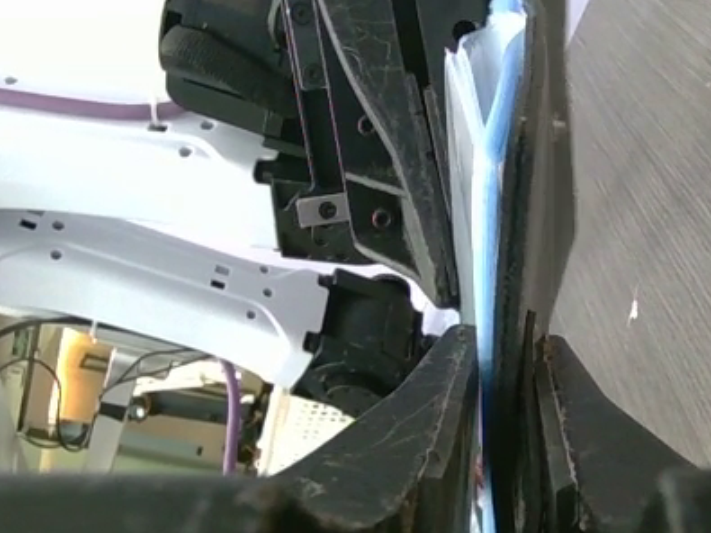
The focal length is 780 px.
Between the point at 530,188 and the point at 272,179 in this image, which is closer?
the point at 530,188

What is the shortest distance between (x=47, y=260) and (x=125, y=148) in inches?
4.54

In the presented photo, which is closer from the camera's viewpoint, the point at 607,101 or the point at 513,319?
the point at 513,319

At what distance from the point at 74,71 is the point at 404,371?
1.485ft

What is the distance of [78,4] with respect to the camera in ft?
2.408

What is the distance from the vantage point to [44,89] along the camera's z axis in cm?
40.9

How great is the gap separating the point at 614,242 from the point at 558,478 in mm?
397

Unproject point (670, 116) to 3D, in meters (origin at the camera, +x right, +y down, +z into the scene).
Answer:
(0.179, -0.086, 0.418)

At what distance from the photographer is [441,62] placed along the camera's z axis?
0.713 feet

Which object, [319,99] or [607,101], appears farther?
[607,101]

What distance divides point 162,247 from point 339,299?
0.358ft

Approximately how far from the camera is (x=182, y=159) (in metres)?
0.378

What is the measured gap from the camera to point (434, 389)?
10.6 centimetres

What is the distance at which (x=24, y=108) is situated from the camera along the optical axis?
403 mm

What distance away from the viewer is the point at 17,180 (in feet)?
1.336

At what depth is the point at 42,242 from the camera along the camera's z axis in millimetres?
466

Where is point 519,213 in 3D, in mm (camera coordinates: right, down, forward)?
(25, -8, 117)

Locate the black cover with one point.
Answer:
(548, 126)
